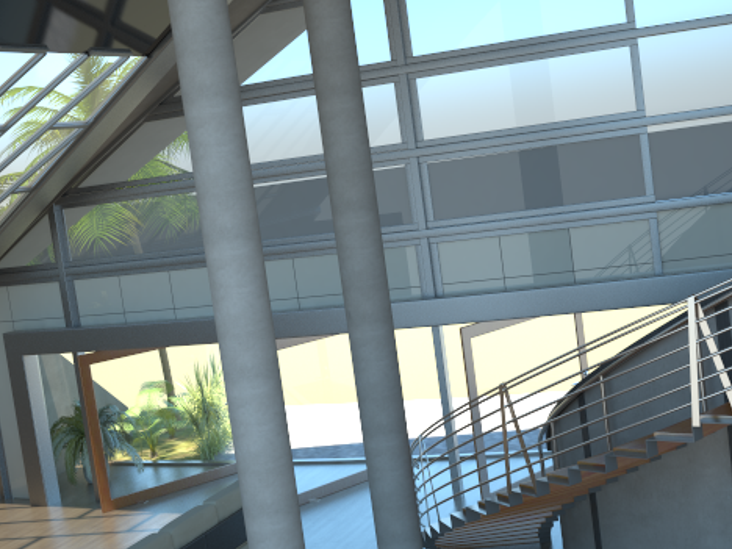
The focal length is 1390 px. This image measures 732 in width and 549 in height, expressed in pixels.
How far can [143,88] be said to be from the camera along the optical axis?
49.7 ft

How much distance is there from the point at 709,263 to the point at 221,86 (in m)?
7.10

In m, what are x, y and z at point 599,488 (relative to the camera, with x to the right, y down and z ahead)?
(1.87, 1.71, 11.06)

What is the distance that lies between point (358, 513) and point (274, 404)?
6.42 metres

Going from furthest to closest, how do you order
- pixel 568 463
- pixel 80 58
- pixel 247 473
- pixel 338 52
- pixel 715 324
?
pixel 80 58, pixel 568 463, pixel 338 52, pixel 715 324, pixel 247 473

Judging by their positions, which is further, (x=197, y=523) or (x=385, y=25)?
(x=385, y=25)

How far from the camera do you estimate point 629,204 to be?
14453 millimetres

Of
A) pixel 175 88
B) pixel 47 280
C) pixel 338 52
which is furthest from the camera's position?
pixel 47 280

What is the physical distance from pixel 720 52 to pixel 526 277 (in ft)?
9.96

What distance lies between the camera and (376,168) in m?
15.3

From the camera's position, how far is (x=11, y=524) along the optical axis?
55.7 feet

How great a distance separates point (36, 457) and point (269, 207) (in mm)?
4783

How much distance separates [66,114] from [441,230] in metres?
4.18

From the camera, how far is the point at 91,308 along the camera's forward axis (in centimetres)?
1724

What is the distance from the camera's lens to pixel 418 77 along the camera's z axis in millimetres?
14982

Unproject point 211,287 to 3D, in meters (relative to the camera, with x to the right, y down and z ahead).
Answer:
(-1.01, 0.08, 9.12)

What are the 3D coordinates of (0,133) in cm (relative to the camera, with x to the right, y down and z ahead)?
(-364, -140, 1387)

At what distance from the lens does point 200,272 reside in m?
16.4

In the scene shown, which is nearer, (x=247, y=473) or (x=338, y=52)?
(x=247, y=473)

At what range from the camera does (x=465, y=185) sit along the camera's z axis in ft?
49.1

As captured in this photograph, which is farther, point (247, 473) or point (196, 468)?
point (196, 468)

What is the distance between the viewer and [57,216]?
56.6ft

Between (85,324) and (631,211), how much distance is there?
702 centimetres
